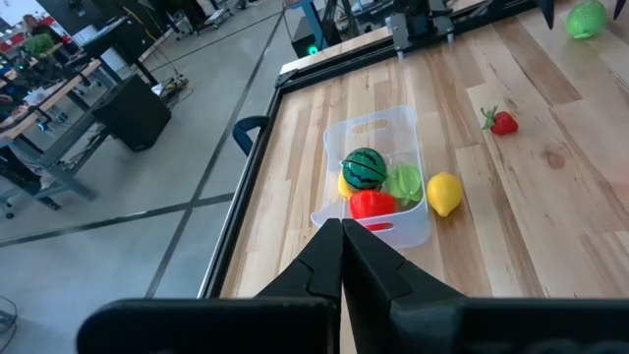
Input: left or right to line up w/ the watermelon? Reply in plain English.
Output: Looks like right.
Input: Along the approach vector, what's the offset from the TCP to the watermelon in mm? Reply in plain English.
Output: Something like 319 mm.
